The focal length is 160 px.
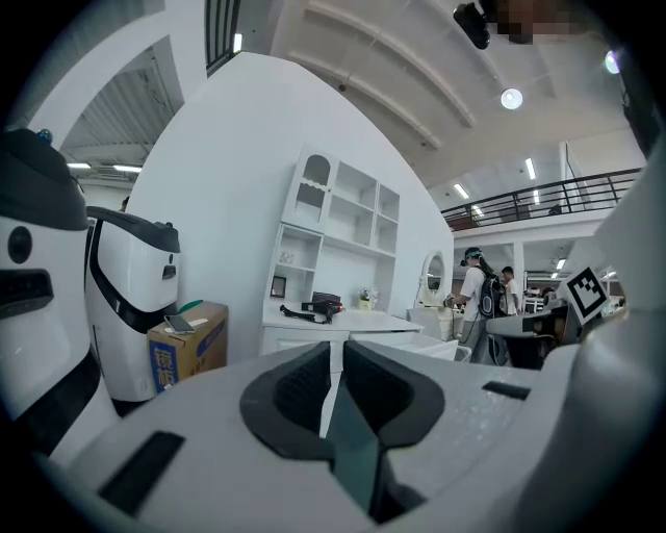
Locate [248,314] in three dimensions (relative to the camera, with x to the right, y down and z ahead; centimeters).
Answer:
(-62.5, 35.4, 103.0)

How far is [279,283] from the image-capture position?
1134 mm

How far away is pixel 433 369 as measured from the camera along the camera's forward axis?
0.064 metres

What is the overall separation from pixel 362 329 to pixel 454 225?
5.461 meters

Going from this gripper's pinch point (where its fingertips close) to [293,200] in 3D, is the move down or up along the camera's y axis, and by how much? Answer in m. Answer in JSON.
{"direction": "up", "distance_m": 0.483}

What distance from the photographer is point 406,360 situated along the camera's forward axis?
76 millimetres

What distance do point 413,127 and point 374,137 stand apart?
436.2cm

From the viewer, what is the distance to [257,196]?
1.082 metres

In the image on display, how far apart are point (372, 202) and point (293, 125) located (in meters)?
1.082

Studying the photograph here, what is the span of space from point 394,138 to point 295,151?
15.819 ft

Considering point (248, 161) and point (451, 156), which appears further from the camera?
point (451, 156)

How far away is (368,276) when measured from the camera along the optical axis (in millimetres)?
1523

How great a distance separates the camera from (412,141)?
420.5cm

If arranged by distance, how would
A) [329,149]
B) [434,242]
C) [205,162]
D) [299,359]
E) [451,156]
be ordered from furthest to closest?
[451,156] > [434,242] > [329,149] > [205,162] > [299,359]

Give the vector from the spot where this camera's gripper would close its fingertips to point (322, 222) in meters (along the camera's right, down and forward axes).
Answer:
(-0.094, -0.351, 0.934)

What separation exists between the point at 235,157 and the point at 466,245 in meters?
5.381

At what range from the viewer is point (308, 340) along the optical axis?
0.640 meters

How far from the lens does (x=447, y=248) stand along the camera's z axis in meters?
2.274

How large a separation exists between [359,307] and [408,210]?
1.387 meters

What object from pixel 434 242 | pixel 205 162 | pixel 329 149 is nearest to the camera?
pixel 205 162

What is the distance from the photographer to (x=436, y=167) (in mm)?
4496

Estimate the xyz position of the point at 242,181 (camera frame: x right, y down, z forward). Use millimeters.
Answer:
(-708, -654, 1033)

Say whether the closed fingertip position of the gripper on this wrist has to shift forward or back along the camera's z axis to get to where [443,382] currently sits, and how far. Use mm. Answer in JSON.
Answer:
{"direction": "back", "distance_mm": 58}

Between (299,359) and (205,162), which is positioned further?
(205,162)

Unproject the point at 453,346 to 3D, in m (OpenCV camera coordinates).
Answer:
(0.678, 0.460, 0.721)

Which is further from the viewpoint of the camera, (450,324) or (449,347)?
(450,324)

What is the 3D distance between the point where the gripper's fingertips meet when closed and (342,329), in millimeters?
653
